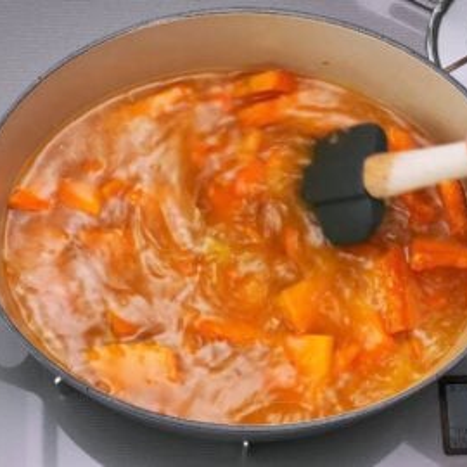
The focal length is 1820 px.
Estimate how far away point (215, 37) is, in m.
0.956
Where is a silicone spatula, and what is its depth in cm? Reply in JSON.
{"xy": [371, 179], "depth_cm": 88.8}
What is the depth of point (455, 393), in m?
0.945
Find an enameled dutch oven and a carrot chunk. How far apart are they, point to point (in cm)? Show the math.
Enameled dutch oven: pixel (185, 57), depth ≈ 96.8 cm
Carrot chunk: pixel (134, 365), depth ≈ 89.8 cm
Difference in the image plane ≈ 16.0 cm
Depth difference = 96.8 - 89.8 = 7.0 cm
Total distance = √(difference in the image plane² + depth difference²) = √(16.0² + 7.0²) = 17.5 cm
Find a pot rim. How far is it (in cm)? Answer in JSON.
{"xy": [199, 422], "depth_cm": 84.9}
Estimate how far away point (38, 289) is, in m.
0.921
